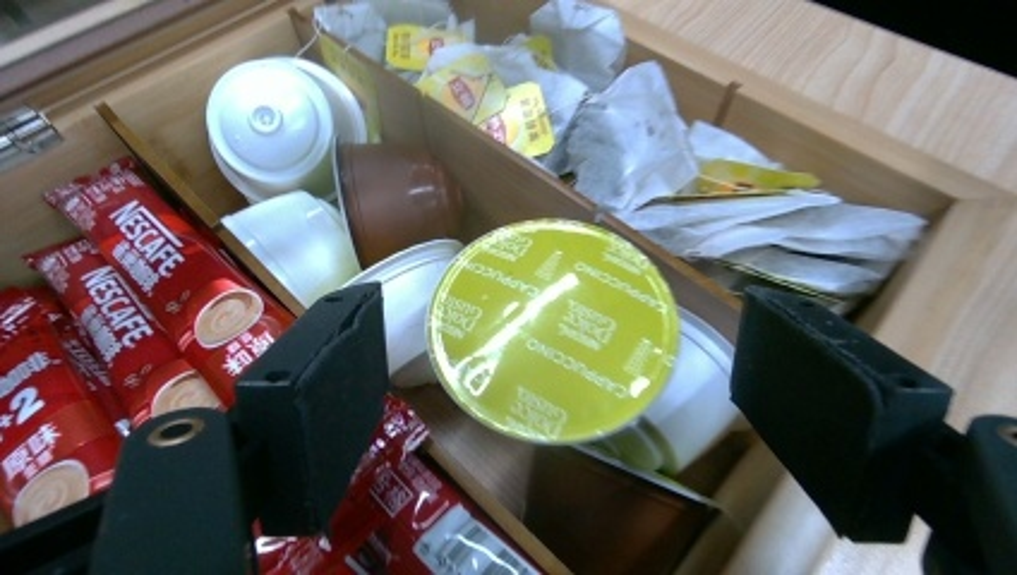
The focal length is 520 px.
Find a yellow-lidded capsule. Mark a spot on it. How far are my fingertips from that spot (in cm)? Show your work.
Where the fingertips would meet: at (553, 322), depth ~ 11.4 cm
Yellow-lidded capsule: at (552, 327), depth ~ 10.7 cm
Forward = object depth - fingertip depth = 10.7 - 11.4 = -0.7 cm
Right of the fingertips ~ 0.0 cm
Down from the fingertips ~ 0.1 cm
Total distance = sqrt(forward**2 + right**2 + down**2) = sqrt((-0.7)**2 + 0.0**2 + 0.1**2) = 0.7 cm
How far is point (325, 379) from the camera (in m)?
0.07
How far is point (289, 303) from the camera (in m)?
0.12
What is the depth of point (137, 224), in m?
0.14
